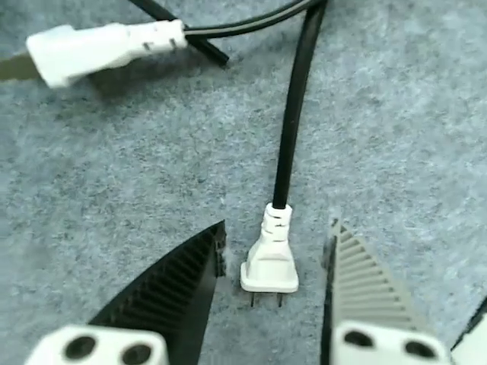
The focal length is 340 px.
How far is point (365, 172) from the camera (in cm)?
13.5
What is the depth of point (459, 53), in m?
0.116
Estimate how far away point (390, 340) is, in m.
0.073
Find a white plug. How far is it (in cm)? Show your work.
Position in the image: (66, 53)
Endpoints: (36, 65), (168, 21)
Size in the image = sqrt((168 - 36)**2 + (65 - 21)**2) = 139 px
Real size ~ 3.5 cm
Depth = focal length * real size / size in the image = 340 * 3.5 / 139 = 8.6 cm
